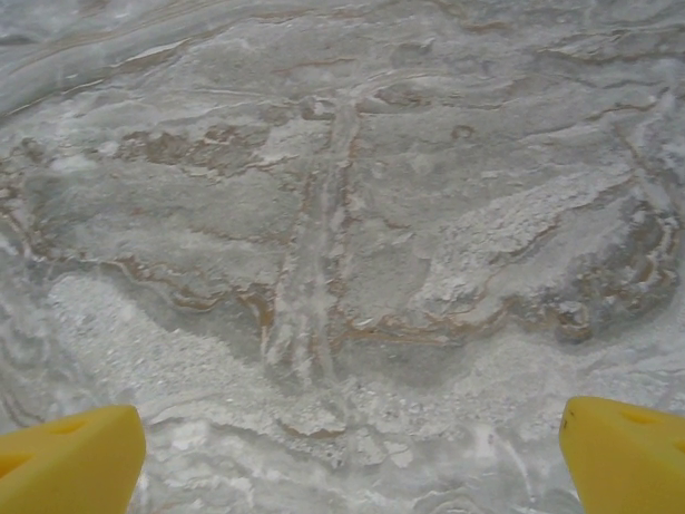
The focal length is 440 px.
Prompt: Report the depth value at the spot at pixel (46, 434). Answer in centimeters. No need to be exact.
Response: That's 8 centimeters.

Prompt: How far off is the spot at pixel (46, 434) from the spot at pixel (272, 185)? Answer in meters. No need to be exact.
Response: About 0.24 meters apart.

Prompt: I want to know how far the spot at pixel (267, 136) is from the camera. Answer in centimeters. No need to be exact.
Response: Its depth is about 32 centimeters.

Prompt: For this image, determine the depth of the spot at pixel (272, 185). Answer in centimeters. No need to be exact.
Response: It's 31 centimeters away.

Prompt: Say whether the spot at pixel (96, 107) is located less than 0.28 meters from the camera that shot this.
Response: No.

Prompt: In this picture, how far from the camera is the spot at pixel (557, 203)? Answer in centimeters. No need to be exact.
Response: Somewhere near 27 centimeters.

